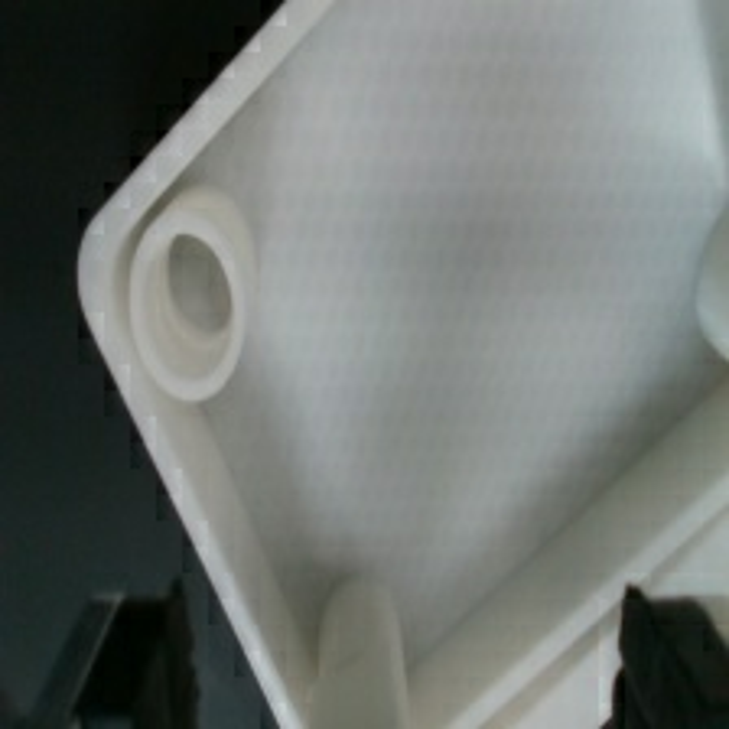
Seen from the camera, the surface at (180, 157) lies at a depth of 14 centimetres.
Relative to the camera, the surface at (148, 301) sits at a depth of 15 centimetres.
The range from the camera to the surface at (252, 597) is 18 centimetres.
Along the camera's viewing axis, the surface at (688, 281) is 19 centimetres out.
